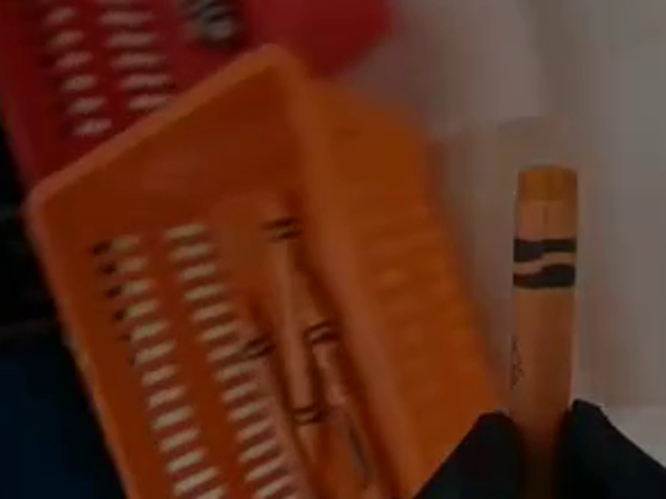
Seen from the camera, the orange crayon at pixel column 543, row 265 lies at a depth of 3.7 inches.
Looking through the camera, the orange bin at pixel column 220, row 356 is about 10.0 inches away.
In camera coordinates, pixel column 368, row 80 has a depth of 8.7 inches.
